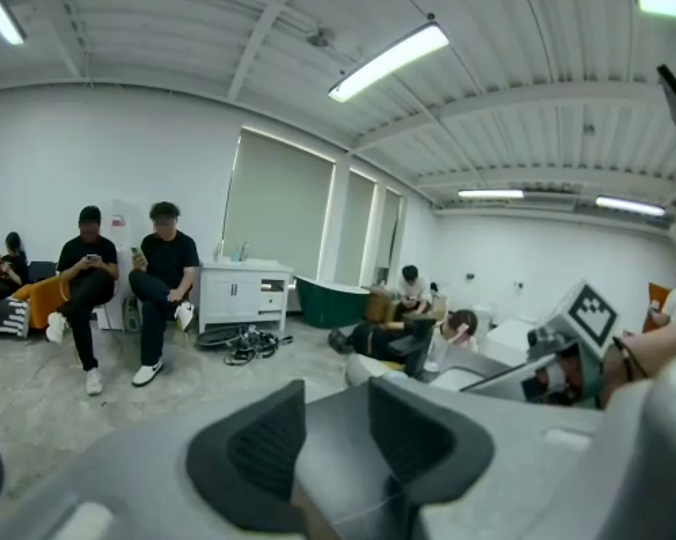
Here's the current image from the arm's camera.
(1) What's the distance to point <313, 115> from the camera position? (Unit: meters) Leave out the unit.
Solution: 2.330
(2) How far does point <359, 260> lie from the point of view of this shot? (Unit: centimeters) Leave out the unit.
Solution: 373.0
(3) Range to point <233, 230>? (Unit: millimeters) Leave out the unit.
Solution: 2331
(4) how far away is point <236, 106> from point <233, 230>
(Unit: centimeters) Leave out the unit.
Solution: 158.7
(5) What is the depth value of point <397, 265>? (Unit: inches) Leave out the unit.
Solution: 163.4
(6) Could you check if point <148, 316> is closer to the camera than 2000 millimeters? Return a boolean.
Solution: true
